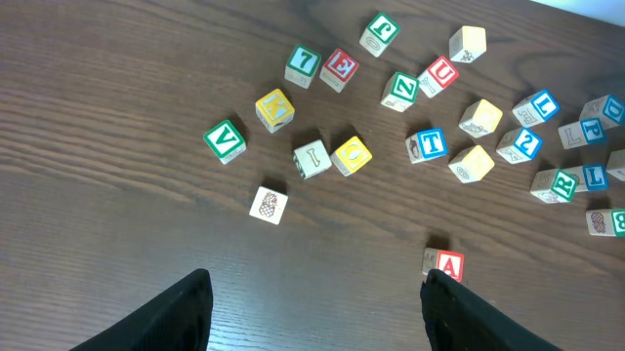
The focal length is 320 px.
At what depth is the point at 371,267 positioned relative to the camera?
347 millimetres

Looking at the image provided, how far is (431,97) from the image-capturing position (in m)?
0.39

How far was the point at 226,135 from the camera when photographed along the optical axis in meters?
0.31

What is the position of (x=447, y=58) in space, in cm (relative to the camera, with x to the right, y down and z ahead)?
(16.8, -14.8, 39.9)

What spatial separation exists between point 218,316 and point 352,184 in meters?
0.20

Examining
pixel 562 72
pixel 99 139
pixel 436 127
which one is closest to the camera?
pixel 99 139

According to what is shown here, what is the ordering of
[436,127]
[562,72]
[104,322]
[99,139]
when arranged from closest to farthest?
[104,322]
[99,139]
[436,127]
[562,72]

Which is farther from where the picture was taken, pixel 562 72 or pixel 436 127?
pixel 562 72

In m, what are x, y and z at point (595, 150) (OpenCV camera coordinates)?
(0.370, -0.033, 0.414)

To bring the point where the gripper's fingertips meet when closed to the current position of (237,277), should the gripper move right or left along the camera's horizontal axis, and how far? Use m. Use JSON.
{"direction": "left", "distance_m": 0.078}

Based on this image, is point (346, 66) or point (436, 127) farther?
point (436, 127)

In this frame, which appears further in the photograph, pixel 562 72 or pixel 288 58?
pixel 562 72

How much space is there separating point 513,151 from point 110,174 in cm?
44.4

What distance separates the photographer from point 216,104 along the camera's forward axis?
346 millimetres

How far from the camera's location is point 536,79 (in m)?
0.41

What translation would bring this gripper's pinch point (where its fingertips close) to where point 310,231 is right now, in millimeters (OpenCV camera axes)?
(-4, 26, 247)

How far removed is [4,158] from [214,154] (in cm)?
19.9

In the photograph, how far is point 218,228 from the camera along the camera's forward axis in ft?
1.08

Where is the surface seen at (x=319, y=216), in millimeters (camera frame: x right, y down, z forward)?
(5, 45, 346)

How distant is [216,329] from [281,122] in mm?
219

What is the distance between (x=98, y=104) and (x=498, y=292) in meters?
0.49

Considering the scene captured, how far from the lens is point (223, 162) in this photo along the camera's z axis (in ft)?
1.09

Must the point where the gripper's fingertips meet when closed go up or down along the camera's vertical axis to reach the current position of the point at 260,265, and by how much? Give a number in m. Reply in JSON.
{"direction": "down", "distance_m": 0.060}

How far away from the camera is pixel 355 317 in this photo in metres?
0.34

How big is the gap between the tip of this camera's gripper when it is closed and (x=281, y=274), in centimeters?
24.9

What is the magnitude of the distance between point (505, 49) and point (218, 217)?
419 mm

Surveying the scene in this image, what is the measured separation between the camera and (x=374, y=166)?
36.4 centimetres
